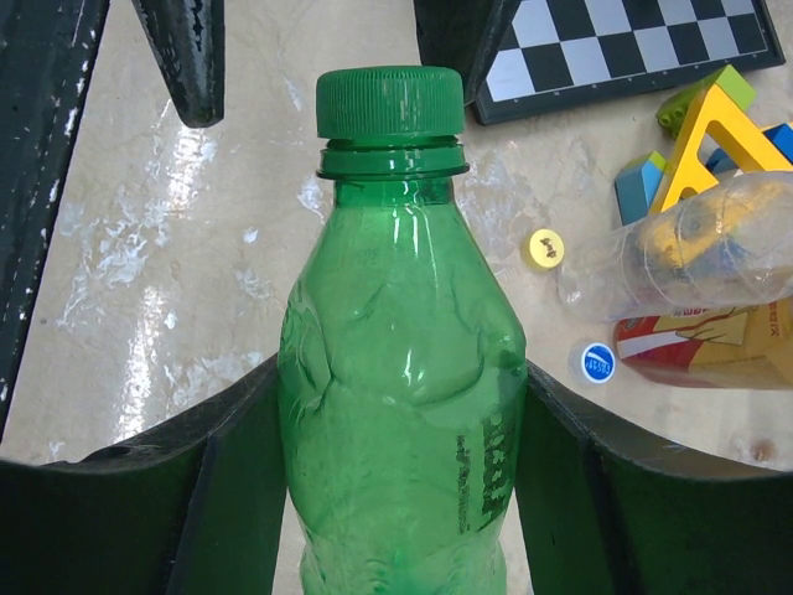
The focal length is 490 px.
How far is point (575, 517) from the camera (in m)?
0.082
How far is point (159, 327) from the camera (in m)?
0.287
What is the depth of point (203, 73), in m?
0.079
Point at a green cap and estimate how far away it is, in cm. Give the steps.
Position in the image: (378, 102)
Edges: (316, 104), (462, 99)
Apparent size = sqrt((462 - 316)**2 + (104 - 99)**2) = 146 px
True size ~ 2.8 cm
Distance = focal length * true size / apparent size = 490 * 2.8 / 146 = 9.4 cm
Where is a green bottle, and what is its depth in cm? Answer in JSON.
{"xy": [403, 353], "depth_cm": 9.4}
